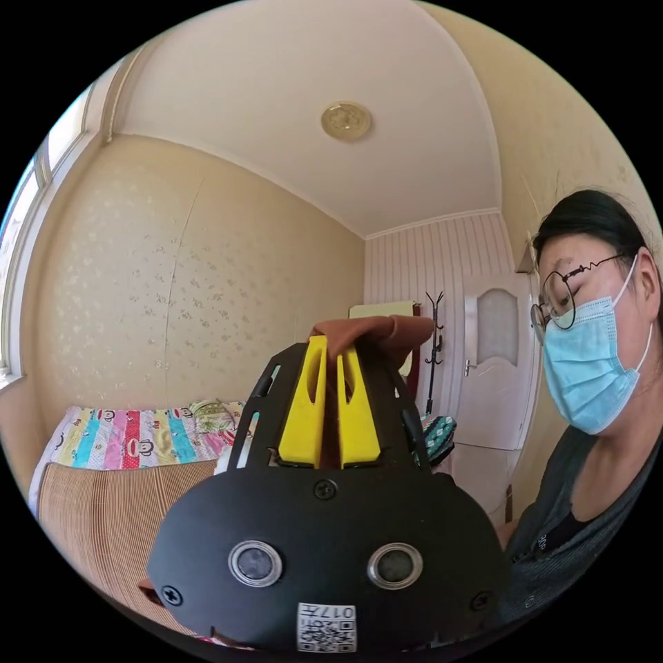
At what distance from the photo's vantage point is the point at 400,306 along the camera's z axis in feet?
7.428

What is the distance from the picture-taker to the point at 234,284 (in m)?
1.646

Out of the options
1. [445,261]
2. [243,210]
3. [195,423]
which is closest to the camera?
[195,423]

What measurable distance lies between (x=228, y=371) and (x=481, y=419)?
9.495ft

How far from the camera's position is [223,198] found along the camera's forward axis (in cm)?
143.5

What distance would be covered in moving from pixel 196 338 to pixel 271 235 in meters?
1.283

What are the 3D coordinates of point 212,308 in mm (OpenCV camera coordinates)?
(-1079, -265, 1513)

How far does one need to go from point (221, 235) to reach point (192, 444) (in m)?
1.723

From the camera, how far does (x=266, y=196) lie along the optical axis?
177.0cm

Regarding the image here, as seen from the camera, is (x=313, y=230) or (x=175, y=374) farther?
(x=313, y=230)

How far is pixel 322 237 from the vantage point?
2.385 m

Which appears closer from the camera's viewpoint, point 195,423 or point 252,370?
point 195,423

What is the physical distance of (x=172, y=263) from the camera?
1211 mm

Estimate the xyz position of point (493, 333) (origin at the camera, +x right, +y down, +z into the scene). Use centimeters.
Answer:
(185.2, -5.4, 182.8)

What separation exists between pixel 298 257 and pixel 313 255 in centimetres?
26.0

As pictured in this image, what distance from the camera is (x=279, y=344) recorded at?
79.84 inches

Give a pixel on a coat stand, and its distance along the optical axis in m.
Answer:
(435,347), 2.158 m

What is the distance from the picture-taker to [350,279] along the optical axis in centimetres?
282.0
